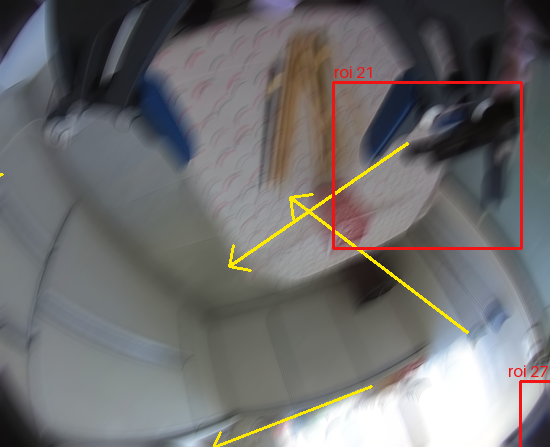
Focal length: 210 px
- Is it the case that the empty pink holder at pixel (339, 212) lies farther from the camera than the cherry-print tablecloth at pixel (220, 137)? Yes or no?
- yes
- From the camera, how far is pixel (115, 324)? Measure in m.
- Somewhere near 0.437 m.
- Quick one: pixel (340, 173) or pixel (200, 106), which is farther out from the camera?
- I'd go with pixel (340, 173).
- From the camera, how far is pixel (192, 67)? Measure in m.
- It's about 0.195 m away.
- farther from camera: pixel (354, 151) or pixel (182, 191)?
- Looks like pixel (182, 191).
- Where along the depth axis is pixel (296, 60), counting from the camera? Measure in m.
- Roughly 0.221 m from the viewpoint.
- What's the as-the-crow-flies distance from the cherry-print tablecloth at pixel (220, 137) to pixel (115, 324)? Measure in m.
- I get 0.614 m.
